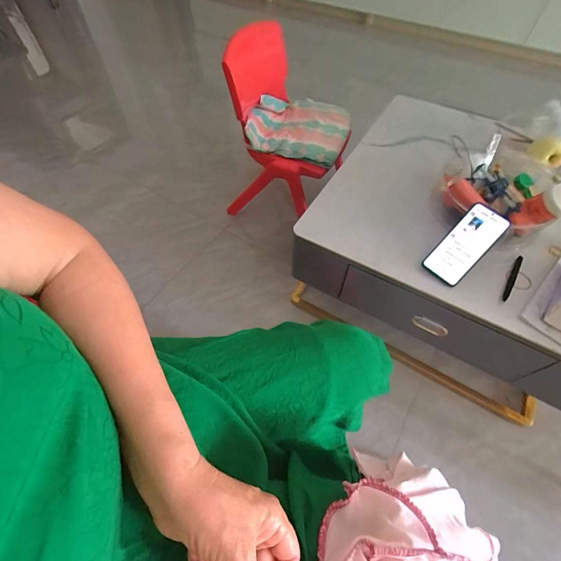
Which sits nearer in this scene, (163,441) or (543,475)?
(163,441)

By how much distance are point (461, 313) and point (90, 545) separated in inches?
24.75

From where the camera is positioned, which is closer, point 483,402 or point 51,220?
point 51,220

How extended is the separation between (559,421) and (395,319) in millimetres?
512

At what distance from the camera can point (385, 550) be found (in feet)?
0.84

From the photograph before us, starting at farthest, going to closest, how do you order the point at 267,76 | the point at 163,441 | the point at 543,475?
the point at 267,76, the point at 543,475, the point at 163,441

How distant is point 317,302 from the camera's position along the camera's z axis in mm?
987

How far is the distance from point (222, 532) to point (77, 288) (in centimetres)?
21.6

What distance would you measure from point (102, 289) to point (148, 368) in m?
0.08

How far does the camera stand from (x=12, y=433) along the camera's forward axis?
0.16 meters

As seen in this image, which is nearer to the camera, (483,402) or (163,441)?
(163,441)

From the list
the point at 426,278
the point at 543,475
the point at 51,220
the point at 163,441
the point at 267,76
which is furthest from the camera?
the point at 267,76

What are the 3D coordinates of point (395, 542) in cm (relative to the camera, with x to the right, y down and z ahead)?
(9.7, 22.2, 26.3)

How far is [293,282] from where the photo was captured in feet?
3.37

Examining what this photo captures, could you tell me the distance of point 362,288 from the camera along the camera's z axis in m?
0.71

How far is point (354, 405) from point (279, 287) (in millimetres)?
618

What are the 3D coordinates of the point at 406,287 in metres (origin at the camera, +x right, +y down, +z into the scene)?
(0.259, 0.014, 0.637)

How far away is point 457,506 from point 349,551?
0.12 meters

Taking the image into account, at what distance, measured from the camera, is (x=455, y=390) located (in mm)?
835

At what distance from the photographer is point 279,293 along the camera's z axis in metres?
1.01

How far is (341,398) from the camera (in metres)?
0.41

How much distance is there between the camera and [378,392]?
1.447ft

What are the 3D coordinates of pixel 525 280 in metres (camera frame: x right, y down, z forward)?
(0.486, 0.000, 0.615)
